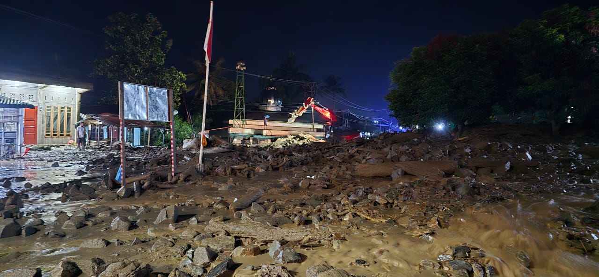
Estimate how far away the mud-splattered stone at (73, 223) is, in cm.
444.5
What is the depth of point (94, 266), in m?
3.074
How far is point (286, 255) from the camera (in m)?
3.236
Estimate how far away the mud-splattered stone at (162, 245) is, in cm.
367.0
